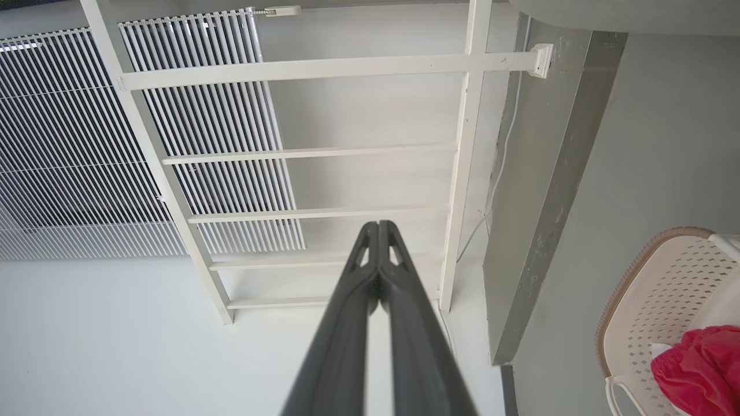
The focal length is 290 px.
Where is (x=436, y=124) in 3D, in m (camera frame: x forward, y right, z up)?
(0.996, 0.234, 0.290)

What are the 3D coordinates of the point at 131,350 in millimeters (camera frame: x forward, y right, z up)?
(1111, -963, -581)

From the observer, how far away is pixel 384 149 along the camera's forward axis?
2.558ft

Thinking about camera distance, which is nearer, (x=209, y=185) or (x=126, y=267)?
(x=209, y=185)

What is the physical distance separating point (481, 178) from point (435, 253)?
1.144ft

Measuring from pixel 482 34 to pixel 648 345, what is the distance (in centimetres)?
66.5

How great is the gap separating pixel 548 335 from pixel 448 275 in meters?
0.338

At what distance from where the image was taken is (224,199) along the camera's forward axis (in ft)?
3.089

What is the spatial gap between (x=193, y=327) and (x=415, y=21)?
54.40 inches

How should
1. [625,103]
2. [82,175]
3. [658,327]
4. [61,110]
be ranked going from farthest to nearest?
[82,175] → [61,110] → [625,103] → [658,327]

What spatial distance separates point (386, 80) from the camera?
925 millimetres

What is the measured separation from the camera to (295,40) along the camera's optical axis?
2.852 feet

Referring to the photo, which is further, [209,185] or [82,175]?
[82,175]

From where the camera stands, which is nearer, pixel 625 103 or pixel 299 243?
pixel 625 103

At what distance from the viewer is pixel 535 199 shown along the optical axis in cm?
73.7

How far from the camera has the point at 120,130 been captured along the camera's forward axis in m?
0.943

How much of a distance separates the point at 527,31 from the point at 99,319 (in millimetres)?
1872

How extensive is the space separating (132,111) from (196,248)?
451 mm

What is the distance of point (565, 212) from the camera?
710mm

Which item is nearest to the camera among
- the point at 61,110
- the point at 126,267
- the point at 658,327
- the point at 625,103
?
the point at 658,327

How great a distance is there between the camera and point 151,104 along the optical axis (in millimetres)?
795

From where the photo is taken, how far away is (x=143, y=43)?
0.771 metres

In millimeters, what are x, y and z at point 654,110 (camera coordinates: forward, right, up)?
(471, 494, 169)
